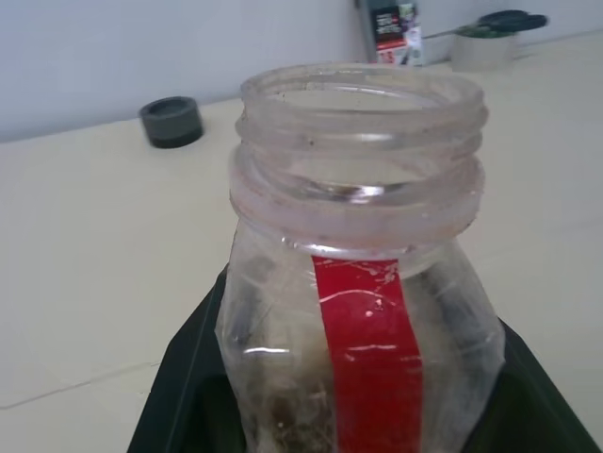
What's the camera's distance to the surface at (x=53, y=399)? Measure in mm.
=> 195 mm or so.
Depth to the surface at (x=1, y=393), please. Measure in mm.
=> Roughly 200 mm from the viewpoint.
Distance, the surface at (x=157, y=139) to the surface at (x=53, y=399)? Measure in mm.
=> Just about 283 mm.
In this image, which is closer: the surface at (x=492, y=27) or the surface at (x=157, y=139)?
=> The closer one is the surface at (x=157, y=139).
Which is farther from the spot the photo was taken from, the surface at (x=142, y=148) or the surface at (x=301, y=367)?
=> Farther: the surface at (x=142, y=148)
